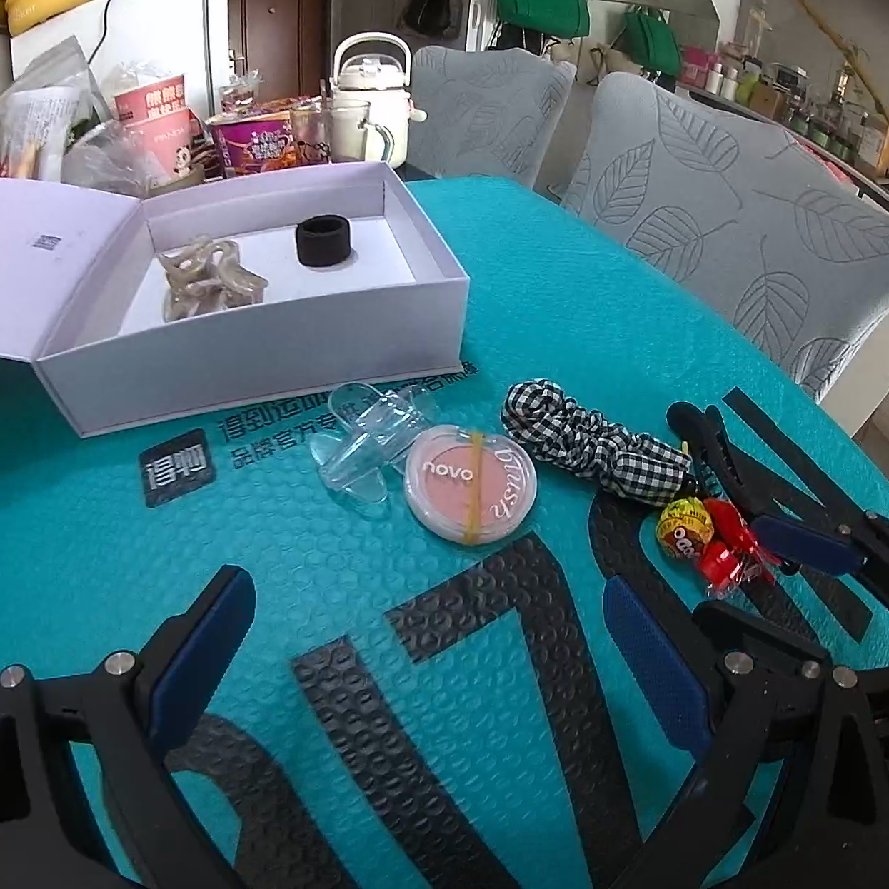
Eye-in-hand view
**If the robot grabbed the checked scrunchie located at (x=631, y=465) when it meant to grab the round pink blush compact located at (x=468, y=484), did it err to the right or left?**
right

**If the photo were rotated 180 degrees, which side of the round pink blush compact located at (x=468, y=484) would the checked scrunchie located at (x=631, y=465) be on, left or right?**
left

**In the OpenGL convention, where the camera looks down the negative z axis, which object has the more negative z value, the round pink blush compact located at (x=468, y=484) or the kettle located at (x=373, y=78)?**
the kettle

